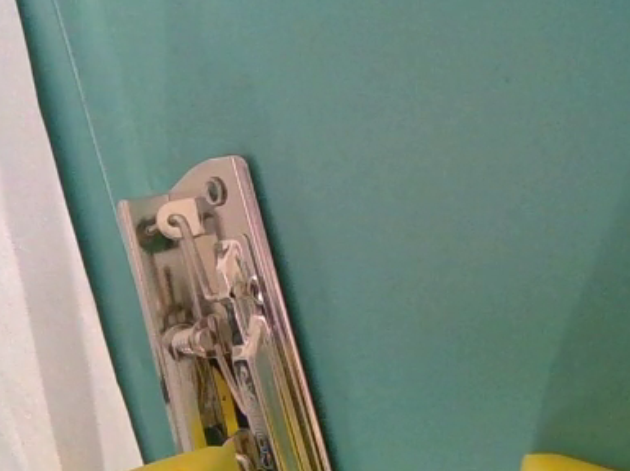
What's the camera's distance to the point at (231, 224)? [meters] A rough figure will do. about 0.12 meters
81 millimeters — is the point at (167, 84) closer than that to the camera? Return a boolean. false
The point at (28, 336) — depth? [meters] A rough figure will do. about 0.21 meters
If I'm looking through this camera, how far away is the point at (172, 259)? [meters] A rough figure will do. about 0.13 meters
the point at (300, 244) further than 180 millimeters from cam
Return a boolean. false
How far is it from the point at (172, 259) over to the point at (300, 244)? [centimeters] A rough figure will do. about 3 centimeters
